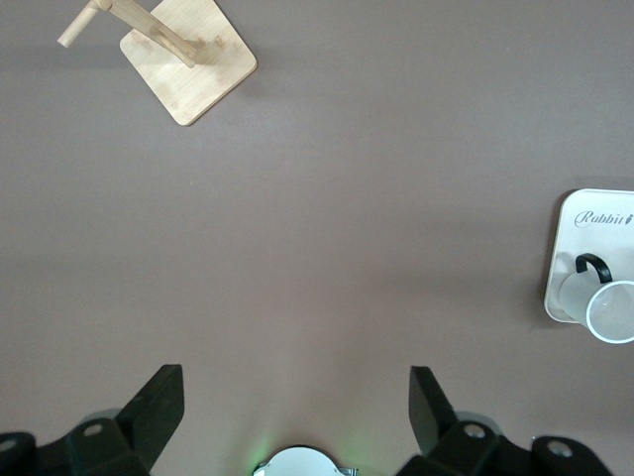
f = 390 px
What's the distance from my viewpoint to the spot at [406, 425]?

703 millimeters

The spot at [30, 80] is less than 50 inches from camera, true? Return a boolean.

true

